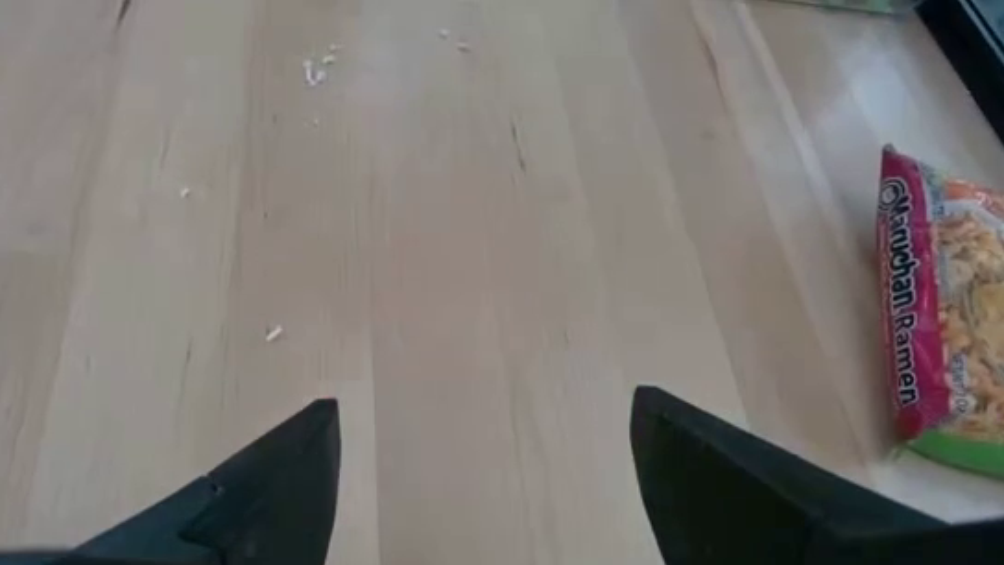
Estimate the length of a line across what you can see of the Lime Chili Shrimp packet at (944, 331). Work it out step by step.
True span ≈ 12.1 cm
Edge pixels: (944, 176), (944, 462)
Apparent span = 462 - 176 = 286 px
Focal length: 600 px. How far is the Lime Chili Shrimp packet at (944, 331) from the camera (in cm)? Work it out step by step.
Depth = focal length * true span / apparent span = 600 * 12.1 / 286 = 25.4 cm
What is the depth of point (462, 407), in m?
0.20
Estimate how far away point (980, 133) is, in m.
0.35
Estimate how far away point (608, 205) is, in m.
0.25
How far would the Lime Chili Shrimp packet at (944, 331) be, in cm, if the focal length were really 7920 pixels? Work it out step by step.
Depth = focal length * true span / apparent span = 7920 * 12.1 / 286 = 335.1 cm
